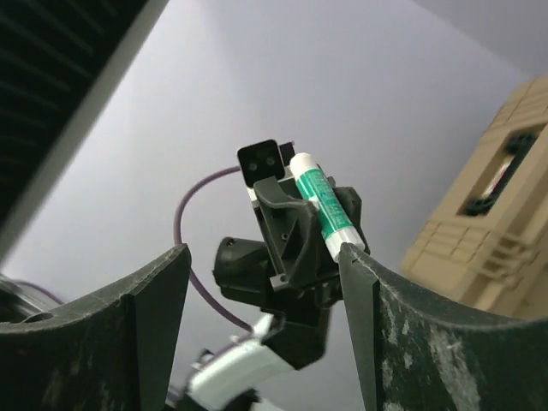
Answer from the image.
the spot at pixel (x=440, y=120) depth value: 75.3 cm.
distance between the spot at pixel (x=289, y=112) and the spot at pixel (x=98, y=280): 59.7 cm.
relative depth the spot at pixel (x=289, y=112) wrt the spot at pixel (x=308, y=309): 39.5 cm.
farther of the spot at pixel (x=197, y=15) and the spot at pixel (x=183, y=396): The spot at pixel (x=197, y=15).
